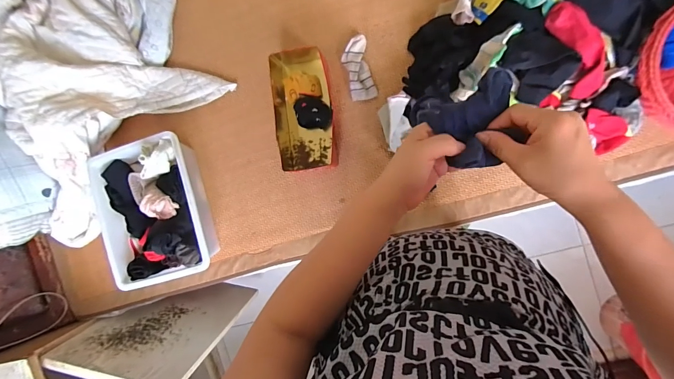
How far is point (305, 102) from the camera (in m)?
0.802
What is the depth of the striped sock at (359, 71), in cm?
83.0
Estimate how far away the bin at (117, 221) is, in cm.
88.2
